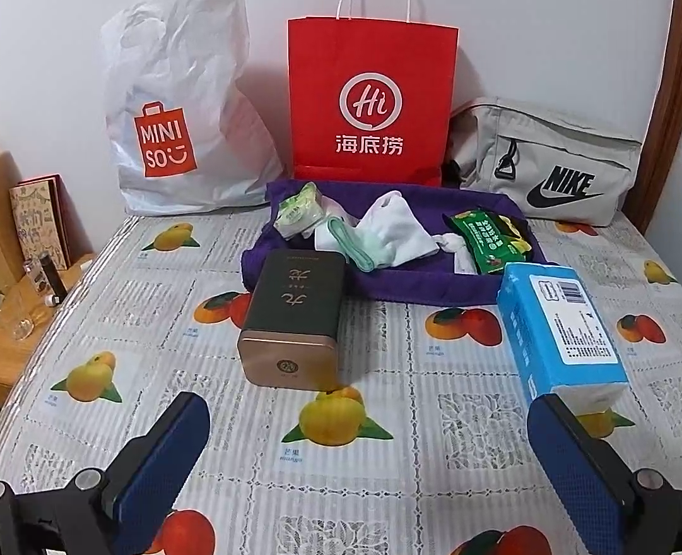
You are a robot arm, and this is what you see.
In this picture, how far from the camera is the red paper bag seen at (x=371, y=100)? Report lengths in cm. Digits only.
49.3
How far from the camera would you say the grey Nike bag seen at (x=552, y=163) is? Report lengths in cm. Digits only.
51.3
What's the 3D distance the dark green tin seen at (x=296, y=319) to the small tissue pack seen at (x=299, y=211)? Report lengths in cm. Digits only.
15.5
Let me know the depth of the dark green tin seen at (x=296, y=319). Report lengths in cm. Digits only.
31.0
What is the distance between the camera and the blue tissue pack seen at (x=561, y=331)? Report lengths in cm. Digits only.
30.5
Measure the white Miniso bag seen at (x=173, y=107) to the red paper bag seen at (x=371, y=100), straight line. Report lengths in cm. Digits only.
26.3
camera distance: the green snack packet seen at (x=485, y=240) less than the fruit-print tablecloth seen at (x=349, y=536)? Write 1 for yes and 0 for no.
0
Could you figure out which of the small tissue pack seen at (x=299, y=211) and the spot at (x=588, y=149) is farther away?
spot at (x=588, y=149)
